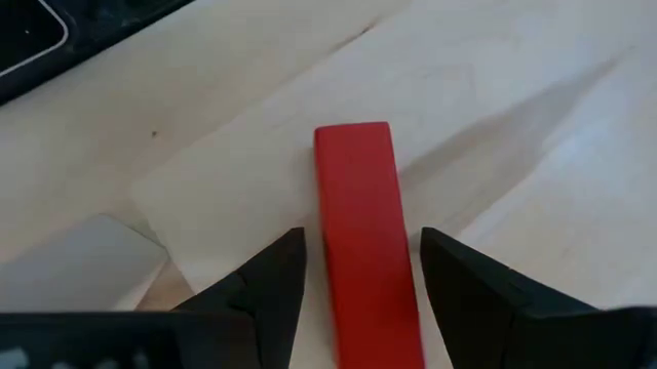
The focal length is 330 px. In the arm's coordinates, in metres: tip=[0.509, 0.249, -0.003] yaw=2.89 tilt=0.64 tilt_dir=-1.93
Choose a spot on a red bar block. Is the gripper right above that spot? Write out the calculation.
Red bar block: at (365, 255)
Spot straight below the gripper: (367, 242)
Offset right in the picture ≈ -0.003 m
Offset up in the picture ≈ -0.005 m
Picture right, in the arm's axes = (cos(yaw), sin(yaw)) = (cos(2.89), sin(2.89)) = (-0.969, 0.249)
Picture up, in the arm's axes = (-sin(yaw), cos(yaw)) = (-0.249, -0.969)
Move = offset right * picture right + offset up * picture up = -0.003 * (-0.969, 0.249) + (-0.005) * (-0.249, -0.969) = (0.004, 0.004) m
New position = tip + move = (0.509, 0.249) + (0.004, 0.004) = (0.513, 0.253) m
Length of the move = sqrt(0.004^2 + 0.004^2) = 0.006 m
Lined up (within 0.02 m)? 0.006 < 0.02, so yes
